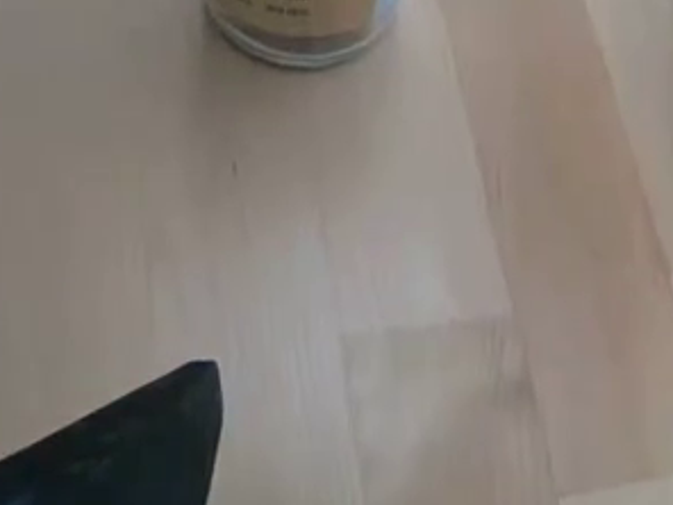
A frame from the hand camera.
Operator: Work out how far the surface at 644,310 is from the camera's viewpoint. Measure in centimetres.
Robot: 19.7 centimetres
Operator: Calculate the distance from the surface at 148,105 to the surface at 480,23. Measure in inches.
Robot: 4.1 inches
